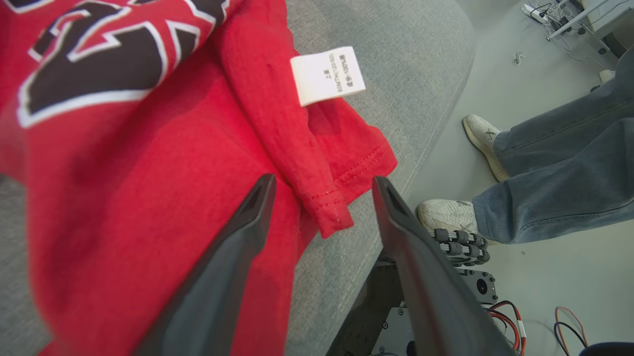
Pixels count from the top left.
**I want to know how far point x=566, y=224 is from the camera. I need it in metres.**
0.696 m.

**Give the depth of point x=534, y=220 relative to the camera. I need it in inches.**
29.6 in.

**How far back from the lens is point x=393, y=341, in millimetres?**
337 mm.

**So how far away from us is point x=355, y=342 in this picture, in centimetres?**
32.0 cm.

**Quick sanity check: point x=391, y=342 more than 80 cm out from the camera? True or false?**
False.

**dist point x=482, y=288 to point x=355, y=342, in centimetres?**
29.5 cm.

